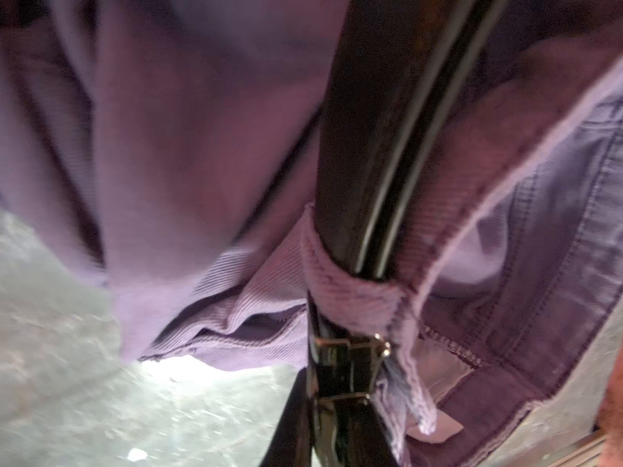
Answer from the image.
From the camera's point of view, is the spot at pixel (600, 368) more than 25 in away?
(a) Yes
(b) No
b
Compute the depth of the spot at pixel (586, 306) in camera coordinates.
(a) 11.6 in
(b) 5.5 in
b
Ranking the spot at pixel (71, 434) and the spot at pixel (334, 447) by distance from the camera, which comes out farther?
(a) the spot at pixel (71, 434)
(b) the spot at pixel (334, 447)
a
